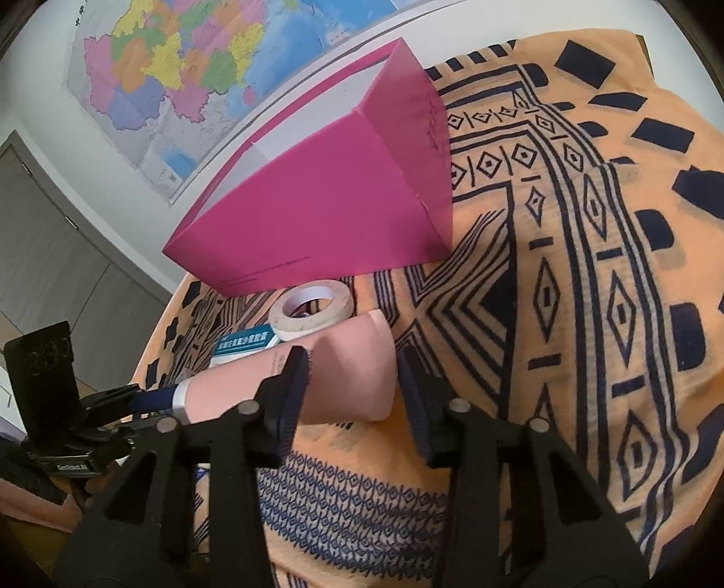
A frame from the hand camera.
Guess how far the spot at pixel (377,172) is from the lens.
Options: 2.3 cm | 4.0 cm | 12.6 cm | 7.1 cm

12.6 cm

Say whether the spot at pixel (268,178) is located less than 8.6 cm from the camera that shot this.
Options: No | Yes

No

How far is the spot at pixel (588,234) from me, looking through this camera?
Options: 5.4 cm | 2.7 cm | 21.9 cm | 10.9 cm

10.9 cm

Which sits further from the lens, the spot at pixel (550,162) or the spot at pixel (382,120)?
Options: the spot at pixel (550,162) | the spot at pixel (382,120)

the spot at pixel (550,162)

